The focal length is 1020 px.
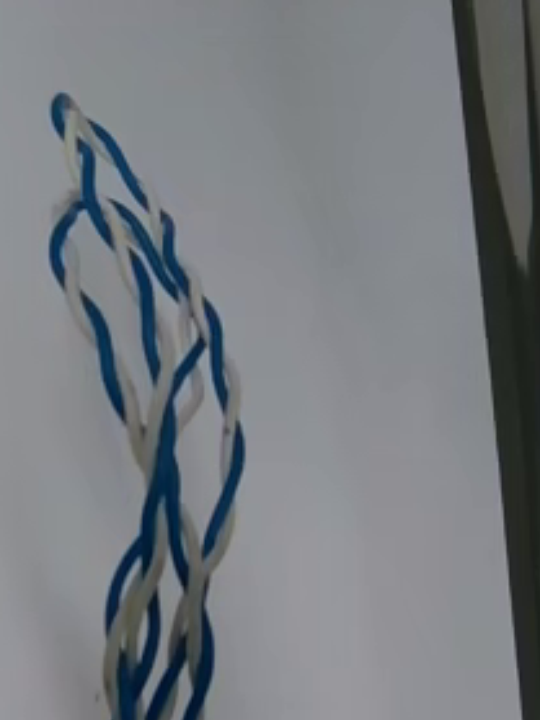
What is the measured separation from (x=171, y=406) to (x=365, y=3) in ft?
0.186

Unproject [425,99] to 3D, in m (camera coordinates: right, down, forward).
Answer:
(0.019, -0.032, 0.137)

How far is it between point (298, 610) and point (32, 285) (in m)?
0.061

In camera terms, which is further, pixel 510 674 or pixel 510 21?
pixel 510 674

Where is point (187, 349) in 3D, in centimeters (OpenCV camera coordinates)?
(-1.2, -0.1, 14.2)

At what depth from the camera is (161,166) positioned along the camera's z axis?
0.454ft

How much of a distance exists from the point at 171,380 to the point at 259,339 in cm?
1.3

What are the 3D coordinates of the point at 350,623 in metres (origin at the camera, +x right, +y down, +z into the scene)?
(0.012, 0.039, 0.151)

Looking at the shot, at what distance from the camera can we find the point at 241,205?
0.140m

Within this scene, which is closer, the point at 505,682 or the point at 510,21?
the point at 510,21

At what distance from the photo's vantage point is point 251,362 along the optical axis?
14.3cm

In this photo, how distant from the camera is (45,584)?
0.150 metres

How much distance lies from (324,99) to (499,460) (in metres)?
0.054

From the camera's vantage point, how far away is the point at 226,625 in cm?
15.1

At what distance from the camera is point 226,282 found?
14.1 cm

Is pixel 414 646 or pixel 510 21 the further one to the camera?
pixel 414 646

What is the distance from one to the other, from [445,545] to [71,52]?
8.4 centimetres

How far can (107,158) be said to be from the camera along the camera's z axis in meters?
0.137

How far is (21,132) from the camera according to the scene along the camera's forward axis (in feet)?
0.451

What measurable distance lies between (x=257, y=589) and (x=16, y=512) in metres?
0.038

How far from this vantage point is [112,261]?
0.460 ft
